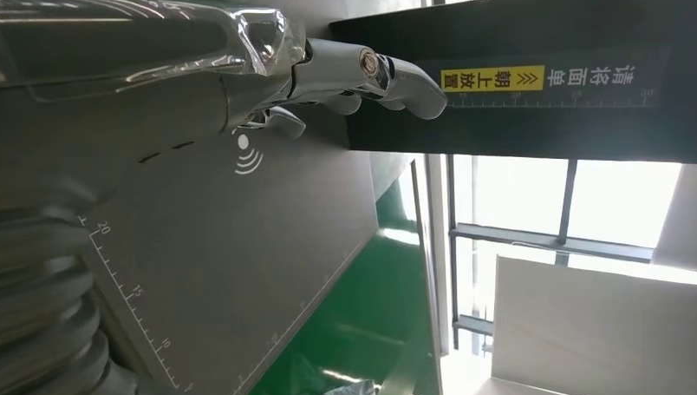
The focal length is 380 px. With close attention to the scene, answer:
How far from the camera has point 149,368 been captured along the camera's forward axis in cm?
23.4

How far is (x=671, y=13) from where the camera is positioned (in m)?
0.252

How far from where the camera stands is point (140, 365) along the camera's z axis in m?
0.231

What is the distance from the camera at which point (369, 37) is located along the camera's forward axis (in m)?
0.375
